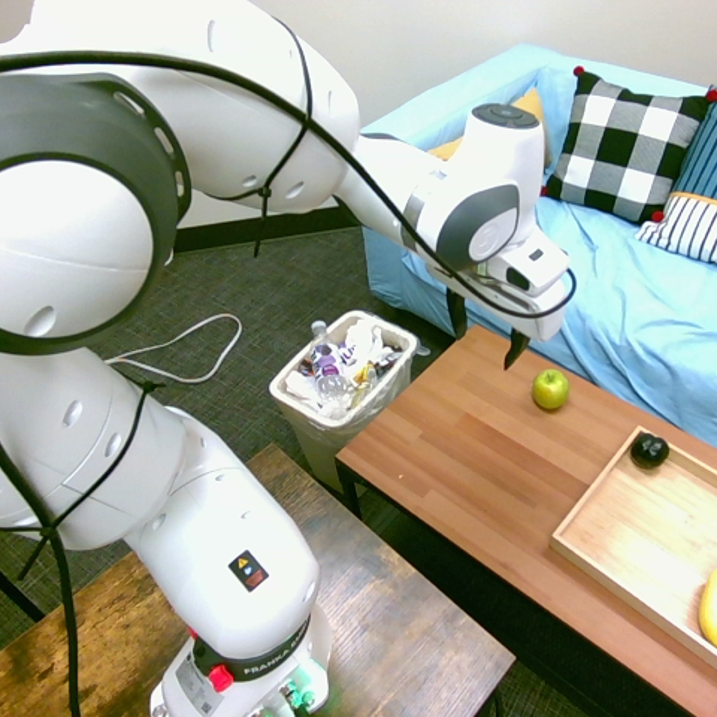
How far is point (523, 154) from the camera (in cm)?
59.0
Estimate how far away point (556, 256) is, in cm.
68.3
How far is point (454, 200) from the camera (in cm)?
55.8
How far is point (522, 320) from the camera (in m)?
0.735
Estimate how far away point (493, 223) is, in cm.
57.9
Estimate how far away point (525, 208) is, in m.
0.641
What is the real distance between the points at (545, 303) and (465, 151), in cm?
20.2
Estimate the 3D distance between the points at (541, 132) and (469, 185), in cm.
10.8
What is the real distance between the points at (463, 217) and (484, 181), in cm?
4.5
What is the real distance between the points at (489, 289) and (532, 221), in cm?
10.9
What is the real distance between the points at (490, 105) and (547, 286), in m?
0.207
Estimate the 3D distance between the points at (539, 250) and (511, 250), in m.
0.035
